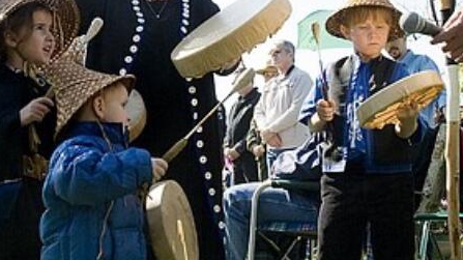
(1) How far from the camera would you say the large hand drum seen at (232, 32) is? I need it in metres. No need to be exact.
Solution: 2.75 m
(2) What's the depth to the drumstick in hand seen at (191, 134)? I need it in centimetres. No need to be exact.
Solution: 297 cm
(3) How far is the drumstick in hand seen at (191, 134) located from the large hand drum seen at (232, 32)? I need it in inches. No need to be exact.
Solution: 16 in
